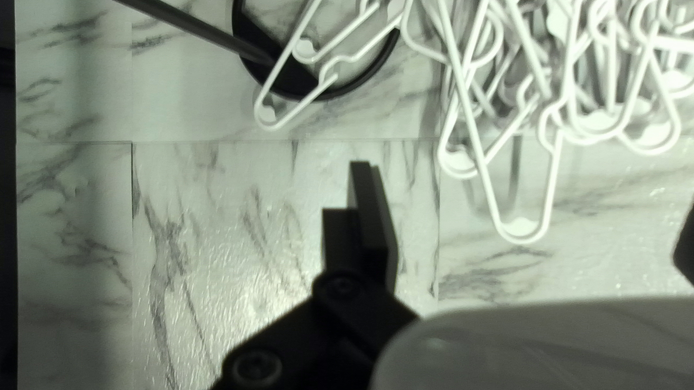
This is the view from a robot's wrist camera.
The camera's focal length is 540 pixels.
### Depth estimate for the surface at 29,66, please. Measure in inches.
22.8 in

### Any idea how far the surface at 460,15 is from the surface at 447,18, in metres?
0.024 m

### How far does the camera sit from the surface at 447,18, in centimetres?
43.5 cm

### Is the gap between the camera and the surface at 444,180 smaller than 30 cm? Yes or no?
no

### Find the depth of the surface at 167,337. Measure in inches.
21.4 in

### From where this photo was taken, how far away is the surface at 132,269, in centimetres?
55.2 cm

